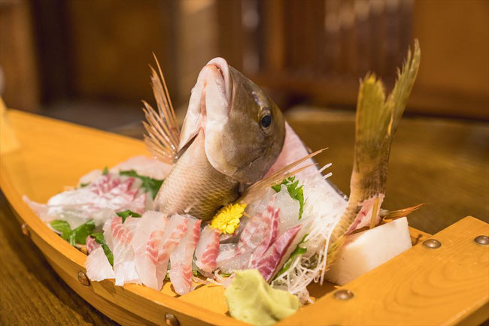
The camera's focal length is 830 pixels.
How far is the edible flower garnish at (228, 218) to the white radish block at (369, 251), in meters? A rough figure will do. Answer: around 0.11 m
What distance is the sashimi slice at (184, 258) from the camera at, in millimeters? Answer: around 598 mm
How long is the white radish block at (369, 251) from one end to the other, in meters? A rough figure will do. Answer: around 0.07 m
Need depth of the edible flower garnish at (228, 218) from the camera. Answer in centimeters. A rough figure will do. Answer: around 62 cm
